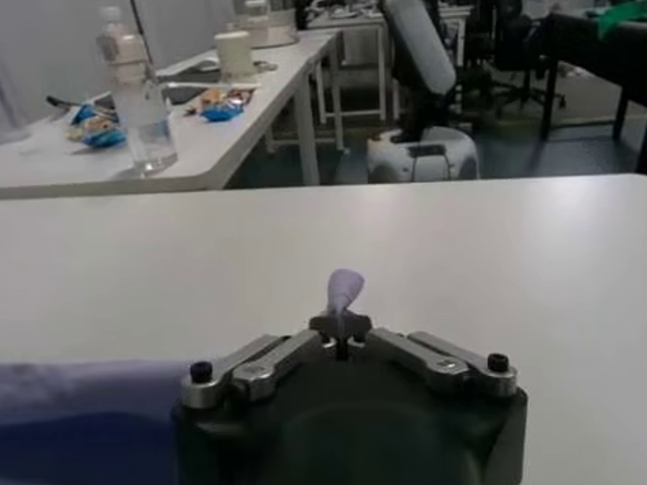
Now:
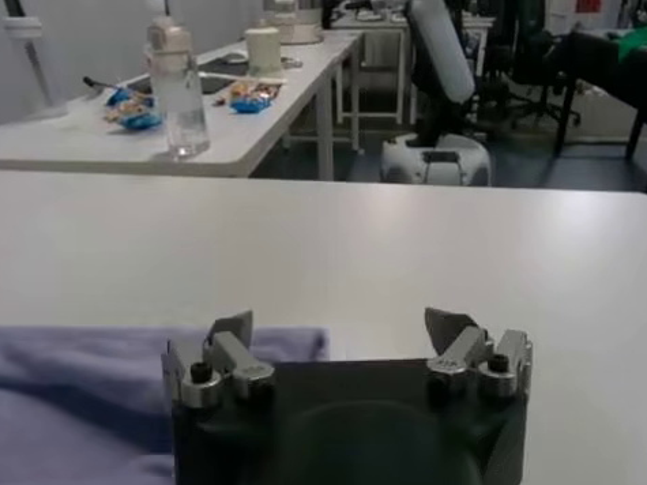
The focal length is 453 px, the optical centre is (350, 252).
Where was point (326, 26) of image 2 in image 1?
[301, 27]
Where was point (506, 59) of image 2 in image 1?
[486, 46]
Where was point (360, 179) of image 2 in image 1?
[345, 180]
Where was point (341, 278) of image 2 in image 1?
[316, 295]
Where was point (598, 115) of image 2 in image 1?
[583, 96]
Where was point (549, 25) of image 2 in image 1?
[527, 9]
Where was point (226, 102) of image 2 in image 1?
[197, 111]
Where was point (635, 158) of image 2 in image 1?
[623, 137]
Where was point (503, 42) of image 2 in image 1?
[482, 30]
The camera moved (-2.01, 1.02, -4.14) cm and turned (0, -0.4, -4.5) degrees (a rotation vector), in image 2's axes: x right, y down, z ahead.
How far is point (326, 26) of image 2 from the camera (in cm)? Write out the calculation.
Same point in image 1: (301, 27)
Lens distortion: small
Corrected for the turn = (301, 27) rotated by (0, 0.4, 4.5) degrees = (322, 24)
Parallax in x = 322 - 326 = -4 px, too small to triangulate
Estimated depth ~ 292.6 cm
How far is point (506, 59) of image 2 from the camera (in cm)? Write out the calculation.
Same point in image 1: (486, 46)
Lens distortion: small
Corrected for the turn = (486, 46) rotated by (0, 0.4, 4.5) degrees = (505, 57)
Parallax in y = 57 - 59 = -2 px, too small to triangulate
Estimated depth ~ 340.0 cm
